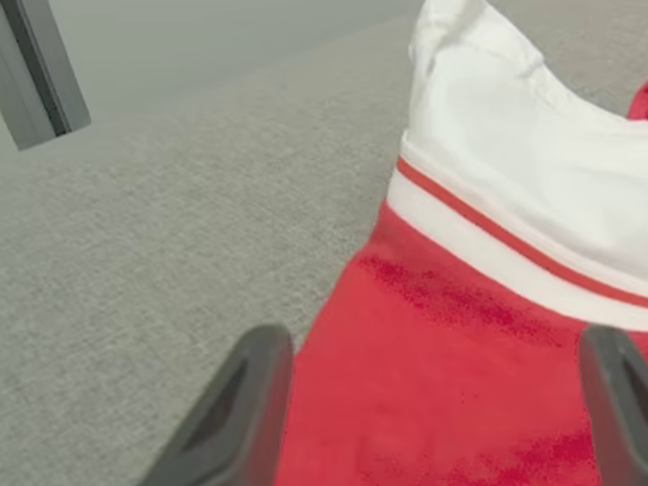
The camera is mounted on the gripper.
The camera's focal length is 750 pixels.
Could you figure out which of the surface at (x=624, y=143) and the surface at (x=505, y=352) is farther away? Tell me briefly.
It's the surface at (x=624, y=143).

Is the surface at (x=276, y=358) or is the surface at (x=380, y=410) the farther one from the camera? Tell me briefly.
The surface at (x=380, y=410), I'd say.

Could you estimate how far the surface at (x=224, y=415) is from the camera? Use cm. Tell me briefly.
The camera is 8.9 centimetres from the surface at (x=224, y=415).

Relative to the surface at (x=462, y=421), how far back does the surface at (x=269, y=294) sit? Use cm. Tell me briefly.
I'd say 7.2 centimetres.

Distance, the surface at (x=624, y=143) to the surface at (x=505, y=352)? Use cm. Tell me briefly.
~8.7 centimetres

